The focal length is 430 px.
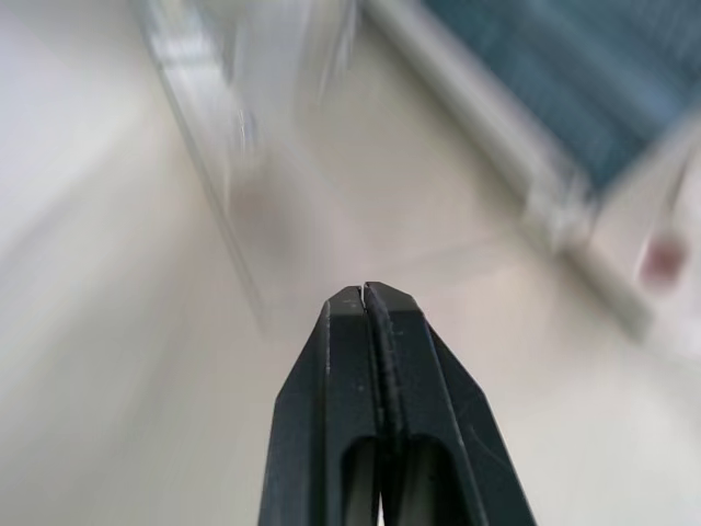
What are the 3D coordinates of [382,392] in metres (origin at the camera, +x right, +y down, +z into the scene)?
(0.006, 0.019, 0.063)

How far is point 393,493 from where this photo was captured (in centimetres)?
6.1

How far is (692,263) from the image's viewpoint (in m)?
0.158

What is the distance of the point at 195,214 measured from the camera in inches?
7.26

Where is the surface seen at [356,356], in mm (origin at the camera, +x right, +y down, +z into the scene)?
(2, 15, 67)

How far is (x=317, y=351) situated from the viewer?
0.232 ft

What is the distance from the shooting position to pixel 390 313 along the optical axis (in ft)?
0.241

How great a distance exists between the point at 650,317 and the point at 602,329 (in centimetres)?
2.3

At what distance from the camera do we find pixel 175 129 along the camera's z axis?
0.684 ft

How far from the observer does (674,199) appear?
0.161 metres

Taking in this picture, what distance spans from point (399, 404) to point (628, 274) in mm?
165

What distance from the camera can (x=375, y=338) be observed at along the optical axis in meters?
0.072

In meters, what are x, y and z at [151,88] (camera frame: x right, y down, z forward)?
(-0.099, -0.090, 0.220)

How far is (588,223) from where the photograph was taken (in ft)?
0.617
